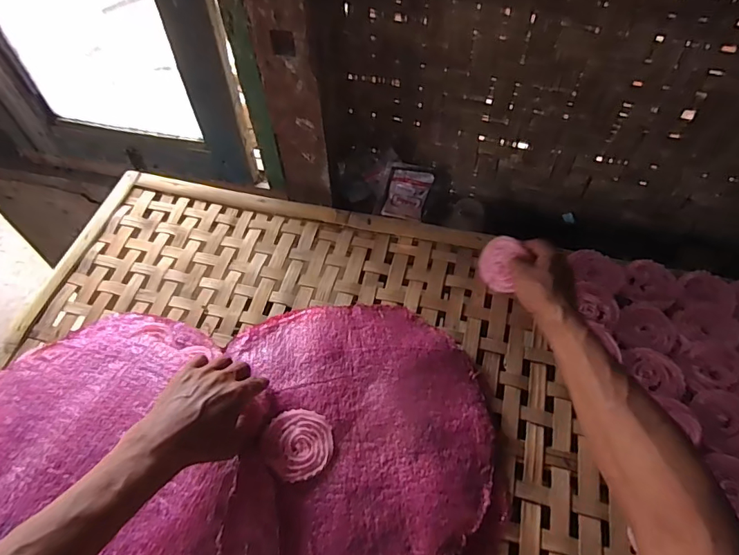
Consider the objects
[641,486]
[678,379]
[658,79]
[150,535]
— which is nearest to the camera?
[641,486]

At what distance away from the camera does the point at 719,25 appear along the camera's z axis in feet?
1.762

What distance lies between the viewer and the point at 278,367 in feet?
1.860

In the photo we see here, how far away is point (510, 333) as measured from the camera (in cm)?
60.6

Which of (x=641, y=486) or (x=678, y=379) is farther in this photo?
(x=678, y=379)

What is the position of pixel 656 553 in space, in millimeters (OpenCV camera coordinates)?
(205, 197, 335)

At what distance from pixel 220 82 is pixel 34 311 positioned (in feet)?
1.358

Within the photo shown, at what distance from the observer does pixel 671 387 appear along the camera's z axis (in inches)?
21.52

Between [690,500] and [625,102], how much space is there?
523mm

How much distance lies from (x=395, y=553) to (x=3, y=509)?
1.275 feet

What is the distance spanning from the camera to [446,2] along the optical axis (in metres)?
0.611

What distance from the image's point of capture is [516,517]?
0.484 metres

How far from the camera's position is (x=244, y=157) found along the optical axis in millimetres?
820

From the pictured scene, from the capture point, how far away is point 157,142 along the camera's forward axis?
83.3cm

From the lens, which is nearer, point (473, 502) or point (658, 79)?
point (473, 502)

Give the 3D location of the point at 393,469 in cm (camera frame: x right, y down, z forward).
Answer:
(2.5, 20.5, 49.8)

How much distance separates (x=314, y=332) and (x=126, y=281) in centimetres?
28.8

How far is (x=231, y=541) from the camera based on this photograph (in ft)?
1.473

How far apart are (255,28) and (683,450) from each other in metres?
0.654

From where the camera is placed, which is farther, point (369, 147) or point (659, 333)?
point (369, 147)

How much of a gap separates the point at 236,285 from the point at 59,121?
1.660 ft

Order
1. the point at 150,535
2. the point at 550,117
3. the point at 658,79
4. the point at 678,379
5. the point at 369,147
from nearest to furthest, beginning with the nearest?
1. the point at 150,535
2. the point at 678,379
3. the point at 658,79
4. the point at 550,117
5. the point at 369,147

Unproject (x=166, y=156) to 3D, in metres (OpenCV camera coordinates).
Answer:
(-0.383, -0.229, 0.882)
